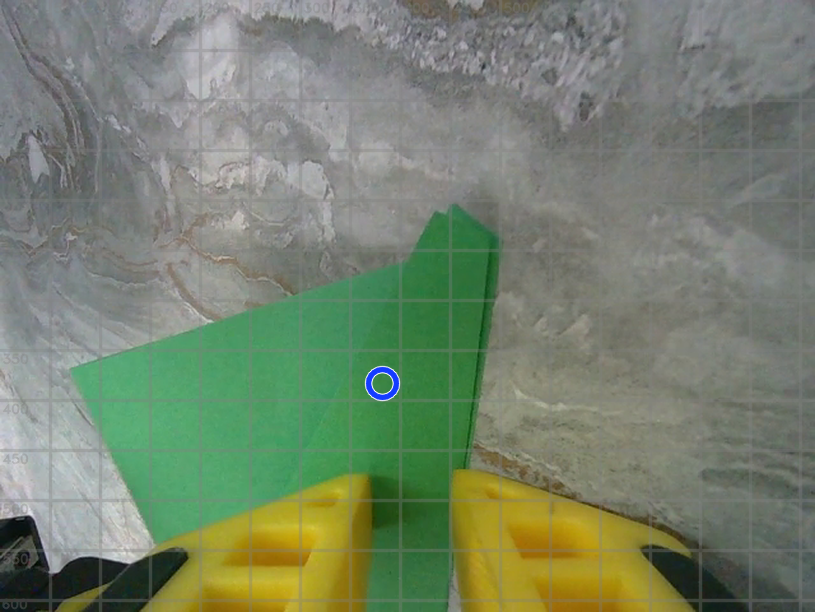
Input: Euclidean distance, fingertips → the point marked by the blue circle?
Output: Roughly 2.3 centimetres
